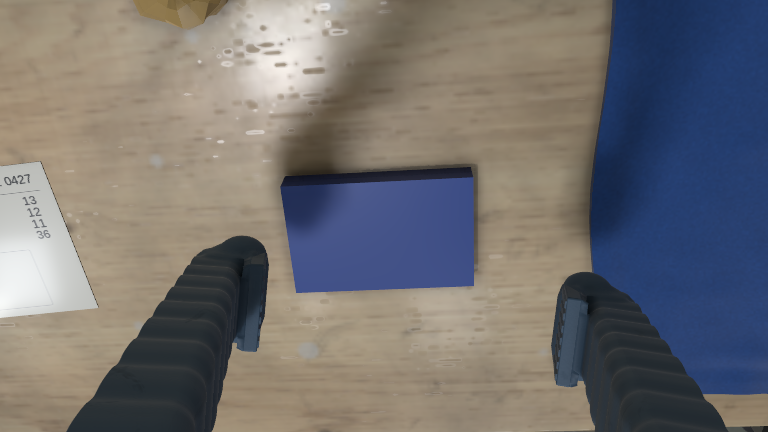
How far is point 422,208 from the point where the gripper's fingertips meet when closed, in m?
0.082

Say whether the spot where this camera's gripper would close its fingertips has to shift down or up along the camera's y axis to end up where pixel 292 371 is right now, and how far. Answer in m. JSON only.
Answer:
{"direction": "down", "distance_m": 0.066}

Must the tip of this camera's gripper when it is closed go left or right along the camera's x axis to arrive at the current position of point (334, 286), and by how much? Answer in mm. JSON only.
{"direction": "left", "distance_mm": 43}

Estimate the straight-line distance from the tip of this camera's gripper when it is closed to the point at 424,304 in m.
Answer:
0.116

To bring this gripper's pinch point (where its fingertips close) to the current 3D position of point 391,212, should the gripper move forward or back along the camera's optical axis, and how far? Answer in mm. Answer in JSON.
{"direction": "forward", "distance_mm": 68}

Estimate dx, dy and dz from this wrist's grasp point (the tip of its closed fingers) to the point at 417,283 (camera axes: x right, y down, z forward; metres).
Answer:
(0.008, -0.001, 0.089)

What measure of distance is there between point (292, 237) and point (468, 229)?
0.104 metres

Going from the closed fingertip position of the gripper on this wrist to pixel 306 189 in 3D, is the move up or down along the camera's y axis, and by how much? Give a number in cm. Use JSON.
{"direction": "up", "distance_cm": 5.7}

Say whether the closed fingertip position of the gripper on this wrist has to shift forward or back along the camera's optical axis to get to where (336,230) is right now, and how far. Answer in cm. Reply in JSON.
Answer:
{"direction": "forward", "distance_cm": 7.5}

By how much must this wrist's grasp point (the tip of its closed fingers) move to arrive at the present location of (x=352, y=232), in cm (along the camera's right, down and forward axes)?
(-3.1, -3.2, 7.5)

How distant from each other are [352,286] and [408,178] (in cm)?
7.9

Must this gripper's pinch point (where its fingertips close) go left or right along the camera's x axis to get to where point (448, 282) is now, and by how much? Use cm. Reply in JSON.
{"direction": "right", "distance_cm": 2.7}

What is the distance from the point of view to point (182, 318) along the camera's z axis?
0.613 ft

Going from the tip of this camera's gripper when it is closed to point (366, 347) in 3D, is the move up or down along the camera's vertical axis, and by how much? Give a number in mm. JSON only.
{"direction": "down", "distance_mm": 47}

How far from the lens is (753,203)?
0.371 m

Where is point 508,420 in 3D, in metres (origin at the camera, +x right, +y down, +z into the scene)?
(0.089, 0.147, 0.455)

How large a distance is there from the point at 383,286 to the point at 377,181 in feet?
0.229

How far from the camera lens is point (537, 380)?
439 millimetres

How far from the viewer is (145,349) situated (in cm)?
15.5

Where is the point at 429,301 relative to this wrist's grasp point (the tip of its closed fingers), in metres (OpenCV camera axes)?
(0.017, 0.014, 0.113)
